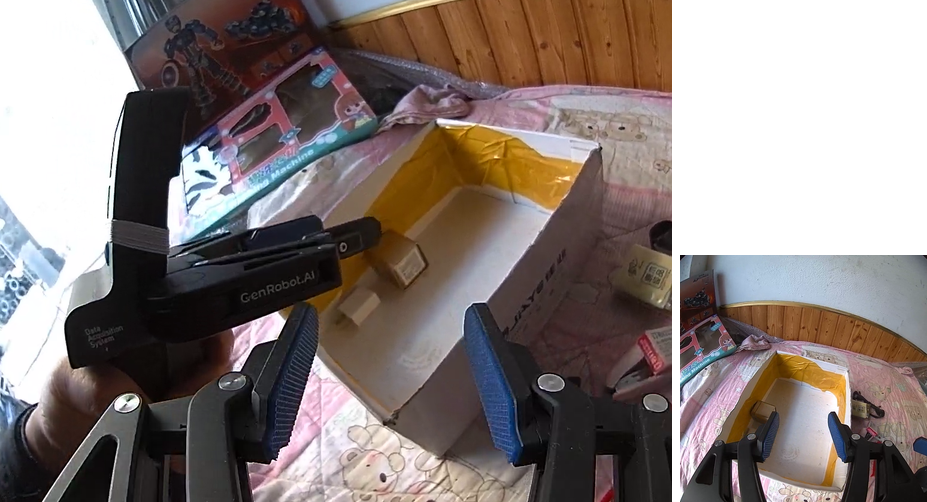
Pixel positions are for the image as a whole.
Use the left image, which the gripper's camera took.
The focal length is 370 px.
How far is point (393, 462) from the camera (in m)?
0.282
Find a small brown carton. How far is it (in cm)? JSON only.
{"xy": [403, 261], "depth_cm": 41.6}
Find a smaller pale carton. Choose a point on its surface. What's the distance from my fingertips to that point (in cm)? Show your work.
Where the fingertips would meet: pixel (390, 317), depth: about 12.9 cm
Smaller pale carton: pixel (359, 306), depth: about 41.8 cm
Ahead = object depth - fingertip depth = 41.8 - 12.9 = 28.9 cm
Right of the fingertips: about -3.3 cm
Down from the fingertips: about 6.8 cm
Straight-line distance = sqrt(ahead^2 + right^2 + down^2) = sqrt(28.9^2 + (-3.3)^2 + 6.8^2) = 29.9 cm
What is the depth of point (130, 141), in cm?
11.5
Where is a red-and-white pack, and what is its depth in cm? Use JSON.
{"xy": [669, 343], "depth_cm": 22.0}
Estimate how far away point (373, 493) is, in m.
0.263
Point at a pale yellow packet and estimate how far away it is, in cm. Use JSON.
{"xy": [657, 278], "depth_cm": 27.3}
